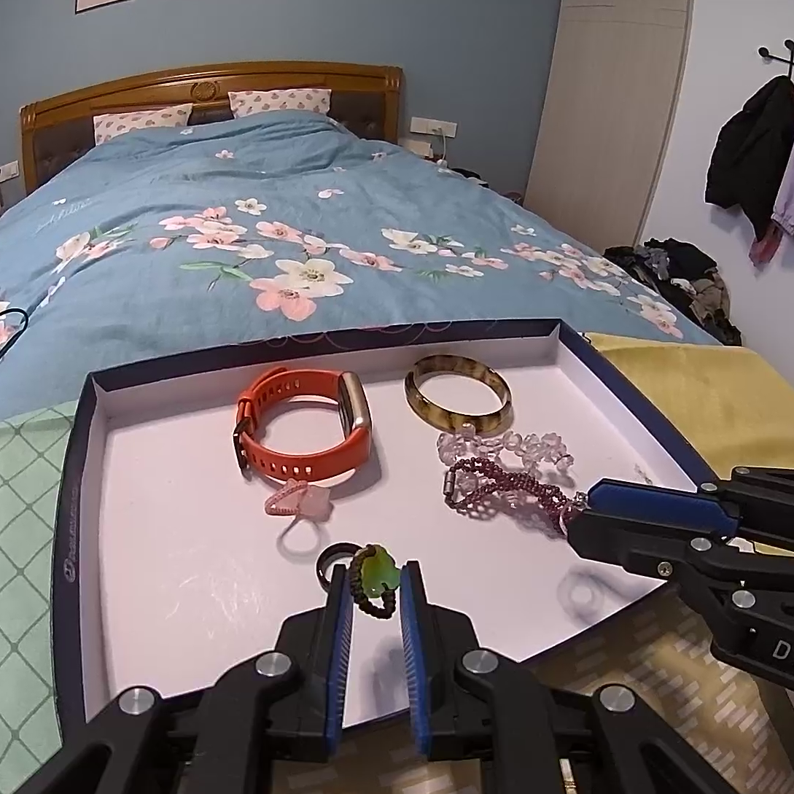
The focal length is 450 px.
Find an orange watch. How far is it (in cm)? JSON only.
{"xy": [277, 386], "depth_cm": 22.7}
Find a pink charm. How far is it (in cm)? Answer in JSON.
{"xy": [297, 497], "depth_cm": 18.3}
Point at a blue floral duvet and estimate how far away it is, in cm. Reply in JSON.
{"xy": [273, 224], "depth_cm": 65.3}
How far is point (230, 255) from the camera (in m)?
0.481
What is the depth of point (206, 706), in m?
0.066
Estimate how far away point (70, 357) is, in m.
0.342
